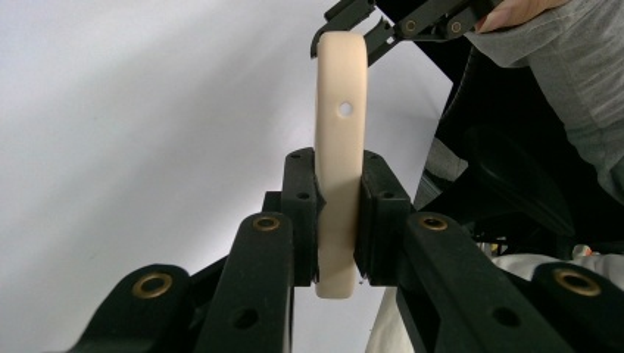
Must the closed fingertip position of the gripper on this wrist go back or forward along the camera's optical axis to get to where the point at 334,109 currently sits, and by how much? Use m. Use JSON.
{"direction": "back", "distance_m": 0.028}

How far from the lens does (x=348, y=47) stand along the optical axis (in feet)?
0.268

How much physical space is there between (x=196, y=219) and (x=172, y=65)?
0.129 m

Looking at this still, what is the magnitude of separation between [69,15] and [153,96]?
0.260 feet

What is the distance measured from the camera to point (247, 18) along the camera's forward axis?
0.321 m

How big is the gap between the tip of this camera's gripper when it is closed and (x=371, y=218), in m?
0.030

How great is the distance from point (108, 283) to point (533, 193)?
419 mm

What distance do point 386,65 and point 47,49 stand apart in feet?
1.166

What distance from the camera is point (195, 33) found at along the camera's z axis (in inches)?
11.04

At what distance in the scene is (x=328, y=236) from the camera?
9.7 centimetres

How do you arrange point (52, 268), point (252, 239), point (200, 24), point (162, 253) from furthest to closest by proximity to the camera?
point (200, 24) > point (162, 253) > point (52, 268) > point (252, 239)

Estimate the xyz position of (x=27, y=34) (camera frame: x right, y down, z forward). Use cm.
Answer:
(-18.6, -9.3, 20.8)

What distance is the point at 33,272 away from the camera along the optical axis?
0.167 m

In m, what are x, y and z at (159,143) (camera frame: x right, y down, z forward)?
(-0.108, -0.023, 0.228)

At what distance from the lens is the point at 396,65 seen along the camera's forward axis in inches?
17.33

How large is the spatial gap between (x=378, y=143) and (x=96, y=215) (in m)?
0.272

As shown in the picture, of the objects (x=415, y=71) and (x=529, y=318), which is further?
(x=415, y=71)

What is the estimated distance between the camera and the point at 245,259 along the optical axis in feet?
0.208

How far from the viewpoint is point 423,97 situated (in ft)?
1.459

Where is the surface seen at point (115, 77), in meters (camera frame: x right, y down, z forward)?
(-0.141, -0.071, 0.228)

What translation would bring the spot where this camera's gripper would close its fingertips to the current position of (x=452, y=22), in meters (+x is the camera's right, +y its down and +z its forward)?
(0.061, -0.084, 0.046)

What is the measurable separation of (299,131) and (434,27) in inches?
6.37

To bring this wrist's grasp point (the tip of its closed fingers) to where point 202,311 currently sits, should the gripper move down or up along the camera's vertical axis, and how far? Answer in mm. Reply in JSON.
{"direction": "down", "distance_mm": 21}

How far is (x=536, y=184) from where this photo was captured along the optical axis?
377 mm

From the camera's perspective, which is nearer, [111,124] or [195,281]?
[195,281]

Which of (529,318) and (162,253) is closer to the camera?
(529,318)

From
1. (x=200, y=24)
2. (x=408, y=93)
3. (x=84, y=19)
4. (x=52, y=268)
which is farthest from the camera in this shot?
(x=408, y=93)
